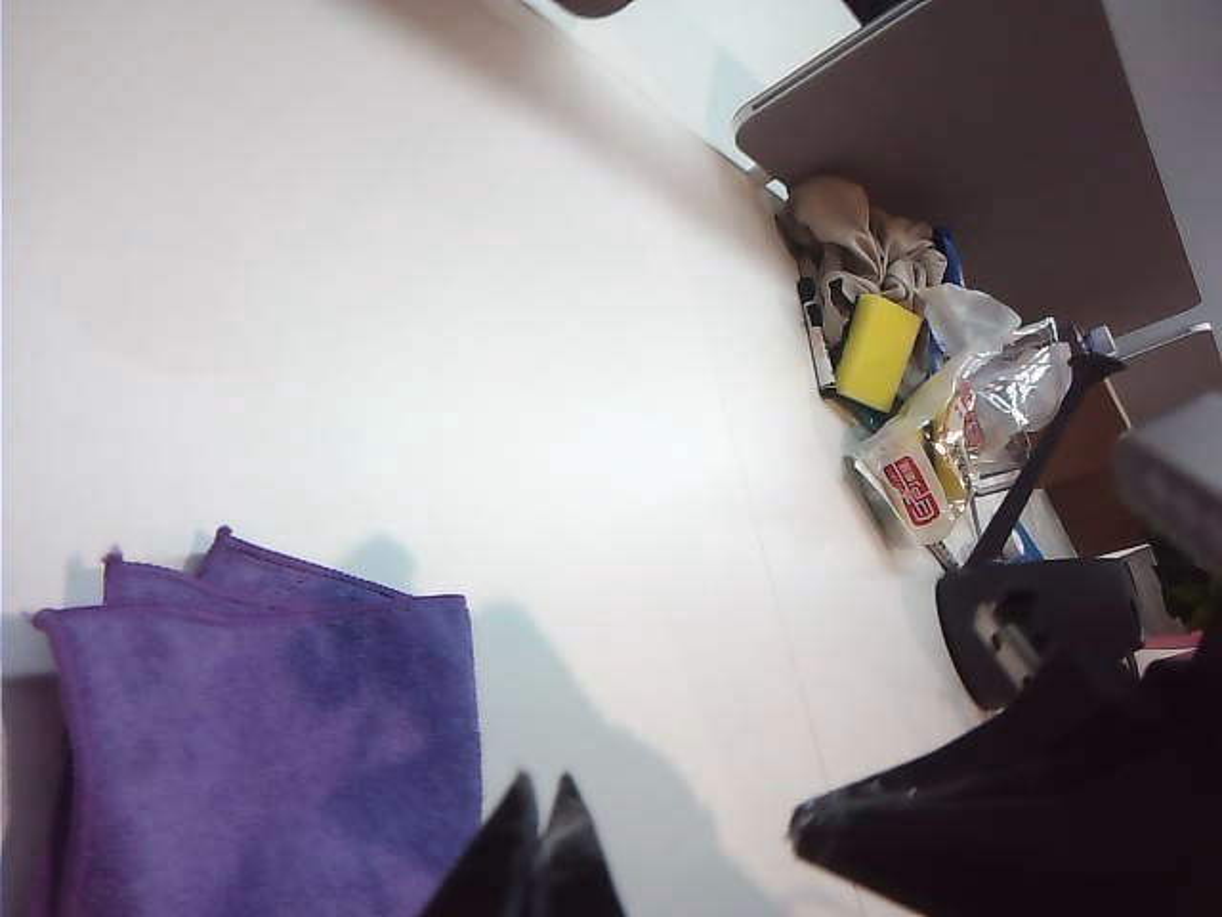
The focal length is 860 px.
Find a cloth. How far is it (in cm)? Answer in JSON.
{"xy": [277, 755], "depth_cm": 29.2}
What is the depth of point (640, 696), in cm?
47.8
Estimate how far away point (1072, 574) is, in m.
0.880
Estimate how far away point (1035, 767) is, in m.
0.201
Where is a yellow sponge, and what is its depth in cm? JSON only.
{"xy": [884, 329], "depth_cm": 87.1}
